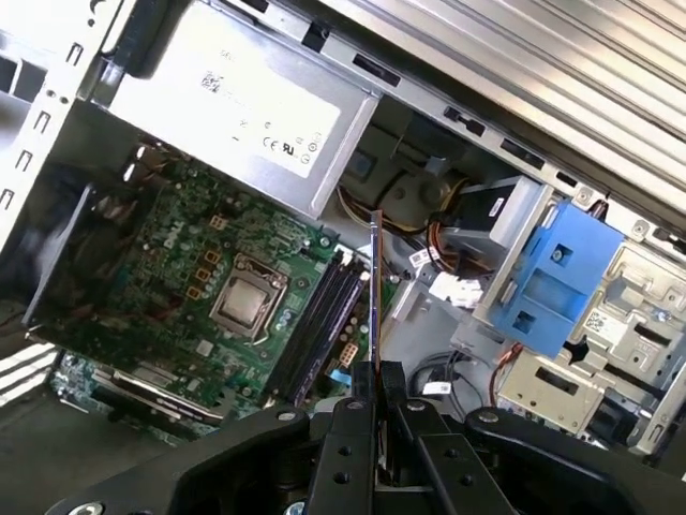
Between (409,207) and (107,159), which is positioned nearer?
(107,159)

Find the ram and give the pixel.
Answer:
[374, 291]

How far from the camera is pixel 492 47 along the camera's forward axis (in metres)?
0.382

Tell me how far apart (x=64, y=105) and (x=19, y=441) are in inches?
10.54

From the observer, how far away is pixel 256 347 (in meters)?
0.392

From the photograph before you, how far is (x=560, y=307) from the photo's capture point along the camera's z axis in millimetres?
244

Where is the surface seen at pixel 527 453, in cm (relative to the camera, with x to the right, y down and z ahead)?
(4.2, 4.4, 9.6)

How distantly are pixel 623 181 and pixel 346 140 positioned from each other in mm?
155

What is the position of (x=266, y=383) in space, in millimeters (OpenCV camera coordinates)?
(-71, 111, 389)

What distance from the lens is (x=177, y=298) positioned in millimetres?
383

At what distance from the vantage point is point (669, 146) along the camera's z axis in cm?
39.9

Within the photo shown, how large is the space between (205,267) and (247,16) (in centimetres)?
22.2

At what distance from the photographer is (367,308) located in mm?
384

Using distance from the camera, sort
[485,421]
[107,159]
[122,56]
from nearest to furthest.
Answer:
[485,421] < [122,56] < [107,159]

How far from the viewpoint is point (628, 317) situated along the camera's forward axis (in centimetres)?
25.1

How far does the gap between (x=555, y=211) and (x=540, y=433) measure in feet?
0.559

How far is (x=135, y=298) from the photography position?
0.383 meters

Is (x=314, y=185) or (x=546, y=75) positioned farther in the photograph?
(x=546, y=75)
